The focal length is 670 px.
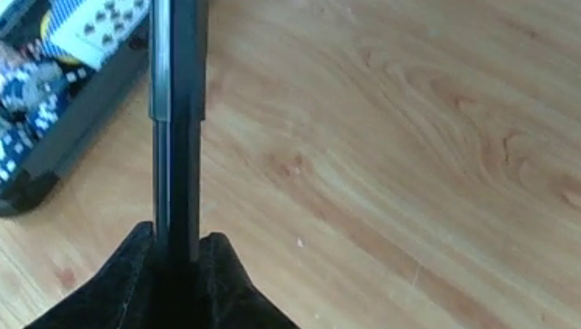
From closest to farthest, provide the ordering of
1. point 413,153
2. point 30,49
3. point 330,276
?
1. point 330,276
2. point 413,153
3. point 30,49

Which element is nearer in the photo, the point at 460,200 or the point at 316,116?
the point at 460,200

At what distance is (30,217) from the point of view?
0.474 metres

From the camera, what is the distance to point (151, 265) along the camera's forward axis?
0.114 m

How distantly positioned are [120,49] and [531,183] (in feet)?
0.936

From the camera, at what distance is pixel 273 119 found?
0.470 metres

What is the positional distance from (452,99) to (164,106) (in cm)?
37.3

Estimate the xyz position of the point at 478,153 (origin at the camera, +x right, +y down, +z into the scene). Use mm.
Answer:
(114, -7, 428)

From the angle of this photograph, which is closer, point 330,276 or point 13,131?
point 330,276

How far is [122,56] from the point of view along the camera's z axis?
473 millimetres

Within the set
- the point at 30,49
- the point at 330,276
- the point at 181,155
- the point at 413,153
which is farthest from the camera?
the point at 30,49

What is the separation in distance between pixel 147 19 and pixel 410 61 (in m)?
0.190

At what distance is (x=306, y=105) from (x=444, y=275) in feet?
0.490

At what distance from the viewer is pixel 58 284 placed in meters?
0.444

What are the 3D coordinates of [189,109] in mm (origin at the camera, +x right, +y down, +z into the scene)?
(-15, -8, 99)

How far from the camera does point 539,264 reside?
390 mm

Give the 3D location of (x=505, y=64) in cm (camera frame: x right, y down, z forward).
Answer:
(13.8, -6.5, 45.3)

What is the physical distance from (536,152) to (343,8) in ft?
0.567

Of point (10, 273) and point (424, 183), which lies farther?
point (10, 273)

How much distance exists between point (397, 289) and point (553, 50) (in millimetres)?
187

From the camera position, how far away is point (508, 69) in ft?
1.479

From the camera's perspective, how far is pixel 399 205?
16.65 inches

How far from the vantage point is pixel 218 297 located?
100 mm
